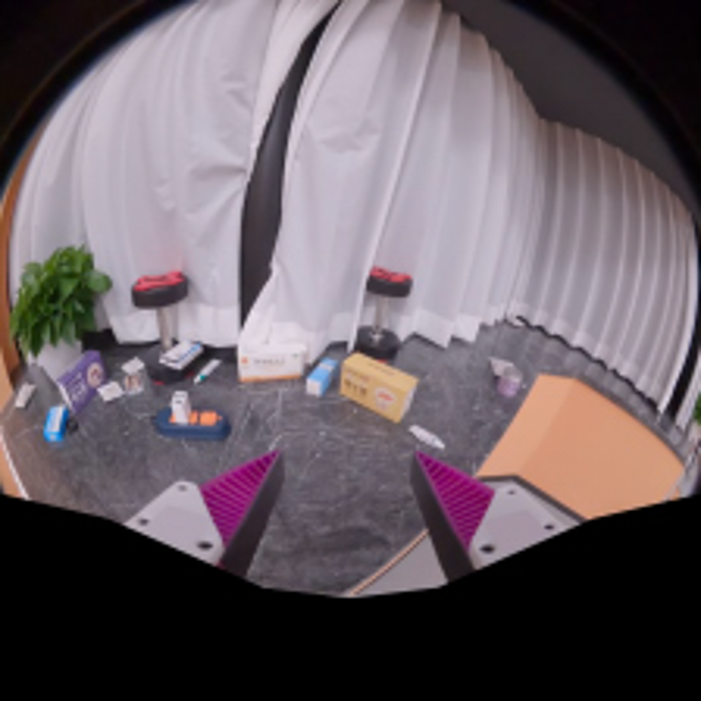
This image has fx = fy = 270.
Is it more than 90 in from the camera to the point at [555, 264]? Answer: No
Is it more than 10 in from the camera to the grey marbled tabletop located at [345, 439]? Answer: Yes
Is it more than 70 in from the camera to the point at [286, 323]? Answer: No
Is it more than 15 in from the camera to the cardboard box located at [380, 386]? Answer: Yes
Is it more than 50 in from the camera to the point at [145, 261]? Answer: No
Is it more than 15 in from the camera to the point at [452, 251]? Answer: Yes
